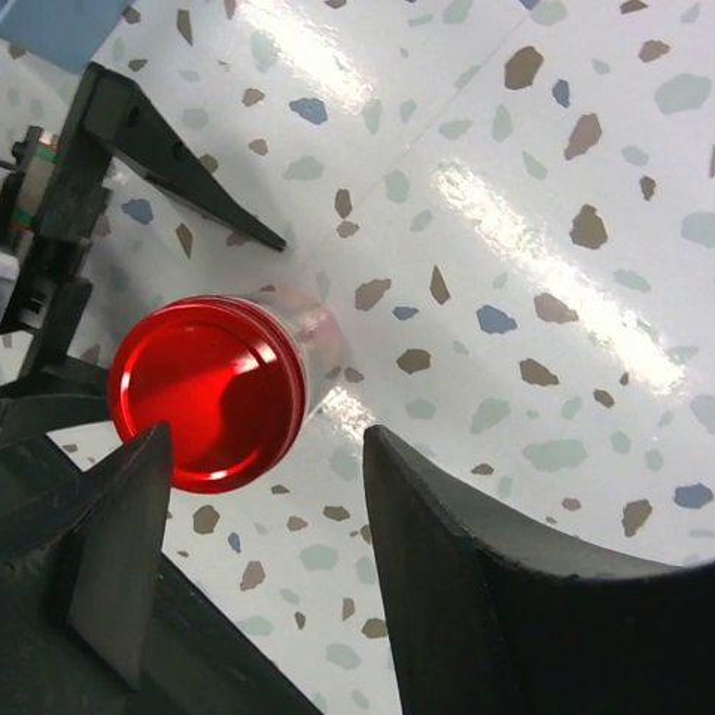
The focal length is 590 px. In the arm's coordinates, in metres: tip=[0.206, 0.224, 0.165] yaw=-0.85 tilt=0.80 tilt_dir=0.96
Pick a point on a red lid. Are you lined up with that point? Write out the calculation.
Red lid: pixel (207, 365)
Spot straight below the gripper: (285, 419)
Gap right in the picture ≈ -0.024 m
Gap up in the picture ≈ 0.015 m
Picture right, in the arm's axes = (cos(yaw), sin(yaw)) = (cos(-0.85), sin(-0.85)) = (0.660, -0.751)
Picture up, in the arm's axes = (-sin(yaw), cos(yaw)) = (0.751, 0.660)
Move = gap right * picture right + gap up * picture up = -0.024 * (0.660, -0.751) + 0.015 * (0.751, 0.660) = (-0.005, 0.028) m
Goal = tip + move = (0.206, 0.224) + (-0.005, 0.028) = (0.201, 0.252) m
Distance to move = sqrt((-0.005)^2 + 0.028^2) = 0.028 m
Lined up (within 0.02 m)? 0.028 >= 0.02, so no
